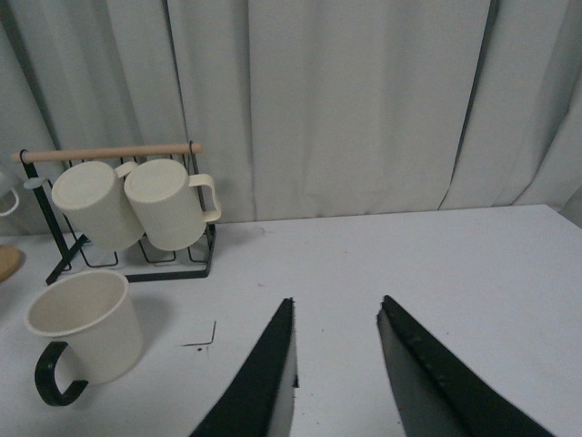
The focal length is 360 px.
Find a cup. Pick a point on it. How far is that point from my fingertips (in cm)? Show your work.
Where the fingertips would meet: at (319, 304), depth: about 10.0 cm
Cup: at (84, 313), depth: about 40.5 cm
Ahead = object depth - fingertip depth = 40.5 - 10.0 = 30.5 cm
Right of the fingertips: about -24.2 cm
Down from the fingertips: about 8.0 cm
Straight-line distance = sqrt(ahead^2 + right^2 + down^2) = sqrt(30.5^2 + (-24.2)^2 + 8.0^2) = 39.7 cm
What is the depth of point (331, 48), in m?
0.484
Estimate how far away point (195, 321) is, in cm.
45.0
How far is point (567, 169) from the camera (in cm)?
62.3
